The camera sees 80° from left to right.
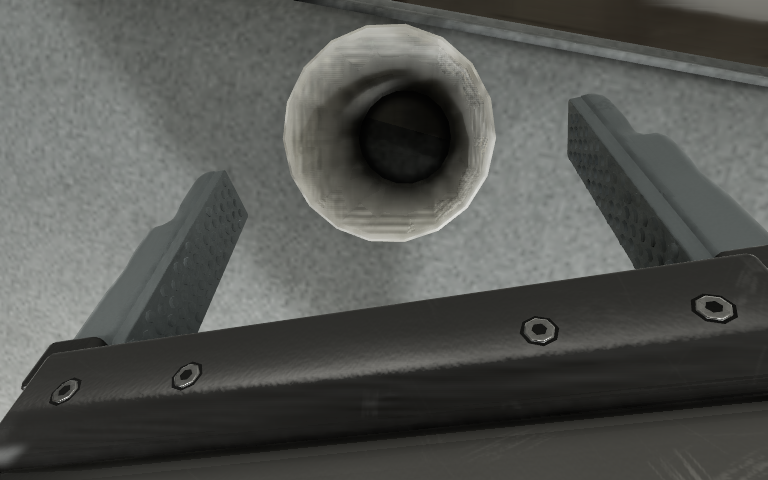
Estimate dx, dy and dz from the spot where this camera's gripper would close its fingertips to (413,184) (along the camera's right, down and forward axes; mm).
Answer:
(13, -4, 91)

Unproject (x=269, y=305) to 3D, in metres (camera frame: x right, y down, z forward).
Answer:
(-0.070, 0.040, 0.279)

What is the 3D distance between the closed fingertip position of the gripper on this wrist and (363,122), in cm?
9.9

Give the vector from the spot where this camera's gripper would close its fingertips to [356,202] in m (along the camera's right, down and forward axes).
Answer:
(-0.015, 0.010, 0.043)

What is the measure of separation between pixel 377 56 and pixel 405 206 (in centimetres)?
6.3

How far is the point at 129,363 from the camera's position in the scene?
72 millimetres

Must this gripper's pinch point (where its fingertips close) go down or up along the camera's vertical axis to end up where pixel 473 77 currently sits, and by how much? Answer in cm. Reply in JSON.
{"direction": "up", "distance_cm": 2.8}

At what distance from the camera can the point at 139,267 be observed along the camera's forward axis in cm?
11.7

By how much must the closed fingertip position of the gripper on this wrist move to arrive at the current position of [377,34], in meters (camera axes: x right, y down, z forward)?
(-0.005, -0.043, 0.002)

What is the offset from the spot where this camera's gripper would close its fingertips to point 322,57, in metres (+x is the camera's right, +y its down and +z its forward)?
(-0.024, -0.036, 0.003)

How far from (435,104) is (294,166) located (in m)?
0.10

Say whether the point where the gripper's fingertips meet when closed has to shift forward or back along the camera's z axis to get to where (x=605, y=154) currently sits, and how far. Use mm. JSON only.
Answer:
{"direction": "back", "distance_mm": 38}

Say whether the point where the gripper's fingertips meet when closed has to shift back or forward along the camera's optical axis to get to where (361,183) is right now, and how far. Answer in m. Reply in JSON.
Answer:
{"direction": "forward", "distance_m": 0.066}

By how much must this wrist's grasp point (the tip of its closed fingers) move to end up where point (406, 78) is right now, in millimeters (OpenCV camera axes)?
(8, -49, 60)

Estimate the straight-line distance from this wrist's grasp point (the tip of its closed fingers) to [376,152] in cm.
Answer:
9.5

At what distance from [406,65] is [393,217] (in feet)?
0.21

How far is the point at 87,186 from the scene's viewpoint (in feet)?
0.89

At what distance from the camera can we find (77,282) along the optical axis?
286mm

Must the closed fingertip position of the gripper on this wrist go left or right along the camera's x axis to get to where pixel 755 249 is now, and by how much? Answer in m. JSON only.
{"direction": "right", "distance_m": 0.058}

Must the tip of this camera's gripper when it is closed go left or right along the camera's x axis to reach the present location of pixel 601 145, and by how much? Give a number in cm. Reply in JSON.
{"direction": "right", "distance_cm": 5.2}
